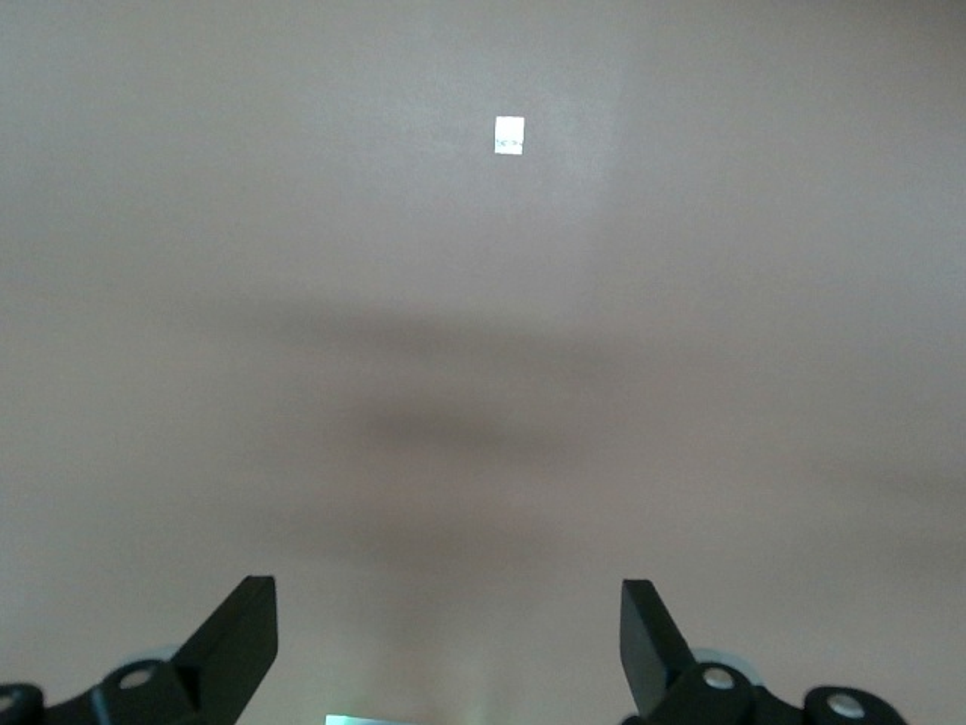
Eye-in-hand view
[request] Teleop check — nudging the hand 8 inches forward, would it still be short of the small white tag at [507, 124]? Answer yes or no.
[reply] yes
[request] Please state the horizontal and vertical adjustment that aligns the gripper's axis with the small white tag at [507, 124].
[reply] right: 1.1 inches / up: 9.5 inches
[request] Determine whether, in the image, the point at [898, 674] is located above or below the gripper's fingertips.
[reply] below
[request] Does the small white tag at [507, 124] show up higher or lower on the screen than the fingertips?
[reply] higher
